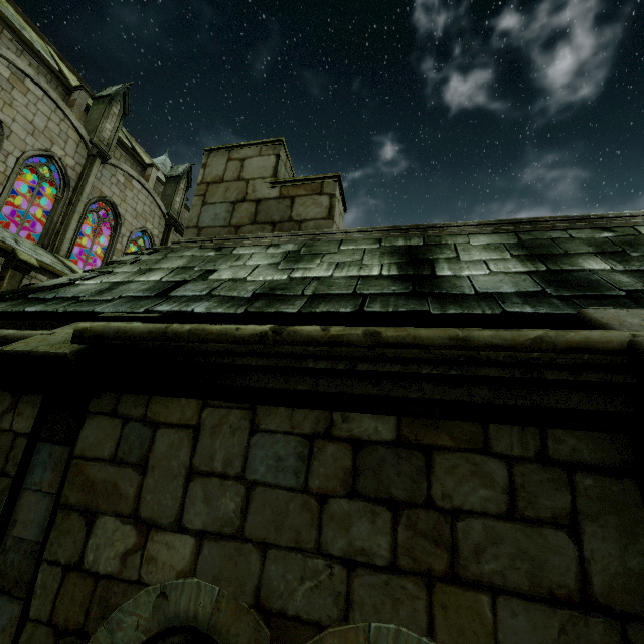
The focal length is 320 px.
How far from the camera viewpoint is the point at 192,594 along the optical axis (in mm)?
1737

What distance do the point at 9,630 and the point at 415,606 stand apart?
2.41 meters

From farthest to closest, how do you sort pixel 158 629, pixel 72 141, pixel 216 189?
1. pixel 72 141
2. pixel 216 189
3. pixel 158 629

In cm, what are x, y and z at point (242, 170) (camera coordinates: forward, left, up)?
(487, 121, 229)

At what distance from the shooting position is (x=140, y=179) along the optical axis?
19984mm

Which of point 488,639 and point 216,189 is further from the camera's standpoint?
point 216,189

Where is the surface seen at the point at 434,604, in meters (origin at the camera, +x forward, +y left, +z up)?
(1.50, -0.52, -1.31)

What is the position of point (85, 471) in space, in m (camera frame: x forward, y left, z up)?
(2.12, 1.56, -0.99)

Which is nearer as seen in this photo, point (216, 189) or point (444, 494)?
point (444, 494)

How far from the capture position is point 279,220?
4398mm

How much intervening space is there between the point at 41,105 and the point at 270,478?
20.8 metres

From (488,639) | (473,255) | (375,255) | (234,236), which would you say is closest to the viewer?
(488,639)

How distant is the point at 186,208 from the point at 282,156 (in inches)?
1075

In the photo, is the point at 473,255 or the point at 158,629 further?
the point at 473,255

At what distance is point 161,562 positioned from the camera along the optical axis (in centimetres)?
183

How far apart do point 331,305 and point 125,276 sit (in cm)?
266

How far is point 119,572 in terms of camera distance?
1.87 meters

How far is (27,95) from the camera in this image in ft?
46.2

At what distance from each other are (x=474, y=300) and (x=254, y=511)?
189 cm

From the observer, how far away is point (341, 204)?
4699 millimetres

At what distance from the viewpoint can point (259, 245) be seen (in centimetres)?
388

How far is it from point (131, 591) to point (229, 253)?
3075 mm

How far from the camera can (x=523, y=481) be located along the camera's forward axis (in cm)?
157
